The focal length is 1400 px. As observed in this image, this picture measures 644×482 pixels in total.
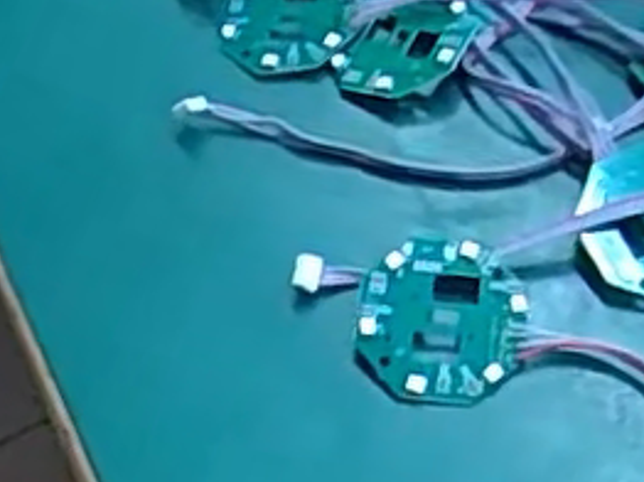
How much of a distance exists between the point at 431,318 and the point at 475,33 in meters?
0.076

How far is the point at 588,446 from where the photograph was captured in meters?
0.273

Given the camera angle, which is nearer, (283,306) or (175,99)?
(283,306)

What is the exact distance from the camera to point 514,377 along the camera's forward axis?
0.924 ft

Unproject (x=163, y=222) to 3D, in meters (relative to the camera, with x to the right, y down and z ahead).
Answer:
(-0.035, -0.004, 0.310)

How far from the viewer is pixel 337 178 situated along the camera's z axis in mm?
314

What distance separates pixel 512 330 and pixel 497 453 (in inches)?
1.01

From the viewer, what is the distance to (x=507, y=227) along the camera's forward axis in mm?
299

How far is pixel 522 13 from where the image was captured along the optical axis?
0.329m

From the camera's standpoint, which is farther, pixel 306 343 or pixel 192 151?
pixel 192 151

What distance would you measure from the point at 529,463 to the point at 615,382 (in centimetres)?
2.5

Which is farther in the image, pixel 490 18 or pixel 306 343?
pixel 490 18

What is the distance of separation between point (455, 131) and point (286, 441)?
0.271ft

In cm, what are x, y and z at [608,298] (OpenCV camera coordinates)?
(5.9, 1.2, 29.1)

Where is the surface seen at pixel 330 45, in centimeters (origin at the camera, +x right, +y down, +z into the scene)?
(0.2, -4.6, 32.9)

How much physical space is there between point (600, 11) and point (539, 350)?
0.088m

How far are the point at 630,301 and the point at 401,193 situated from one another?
55 millimetres

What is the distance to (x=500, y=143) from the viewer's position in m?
0.311

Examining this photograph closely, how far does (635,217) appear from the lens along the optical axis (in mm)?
294

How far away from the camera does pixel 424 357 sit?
284mm

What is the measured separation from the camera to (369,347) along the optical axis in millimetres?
286
